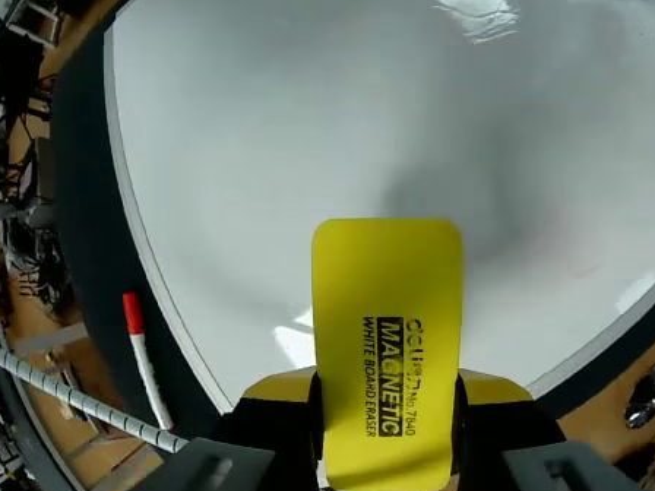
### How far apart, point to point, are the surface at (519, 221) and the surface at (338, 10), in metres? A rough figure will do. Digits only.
0.21

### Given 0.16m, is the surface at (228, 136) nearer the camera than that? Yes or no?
No

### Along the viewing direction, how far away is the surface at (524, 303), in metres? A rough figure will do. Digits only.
0.17

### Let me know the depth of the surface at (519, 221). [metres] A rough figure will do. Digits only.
0.17

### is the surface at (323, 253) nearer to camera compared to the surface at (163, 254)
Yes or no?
Yes

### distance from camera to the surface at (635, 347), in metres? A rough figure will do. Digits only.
0.15

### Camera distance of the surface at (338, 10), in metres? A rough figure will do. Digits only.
0.19

